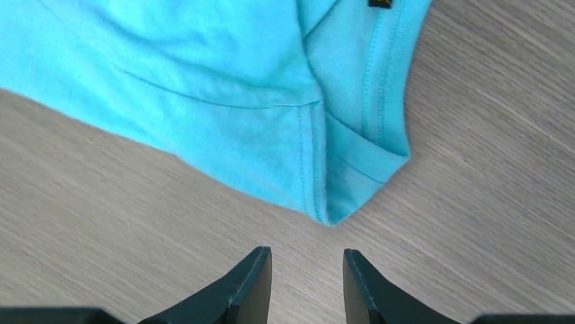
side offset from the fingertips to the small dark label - Right 4 centimetres.
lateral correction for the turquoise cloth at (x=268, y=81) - Left.
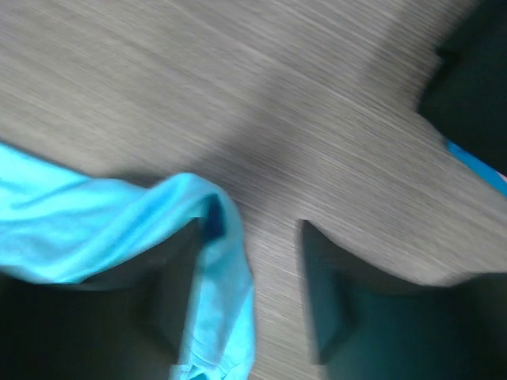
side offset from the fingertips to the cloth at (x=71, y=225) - Left 13 centimetres.
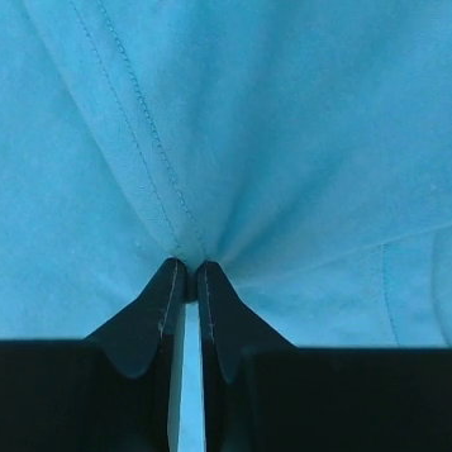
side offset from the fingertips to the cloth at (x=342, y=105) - Right 5 centimetres.
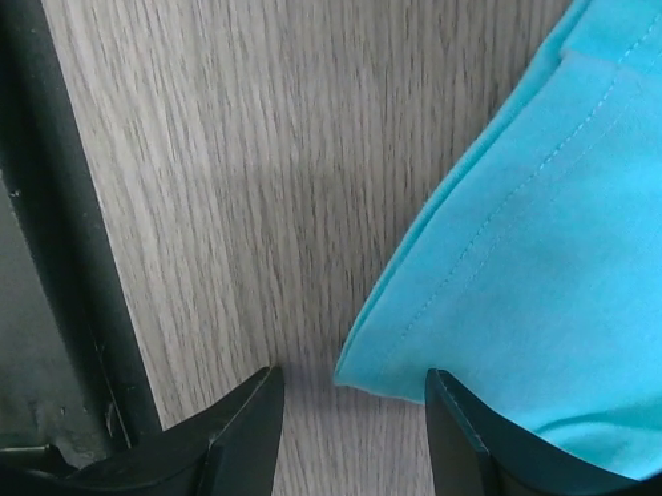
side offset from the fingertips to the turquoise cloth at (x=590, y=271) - Right 6 centimetres.
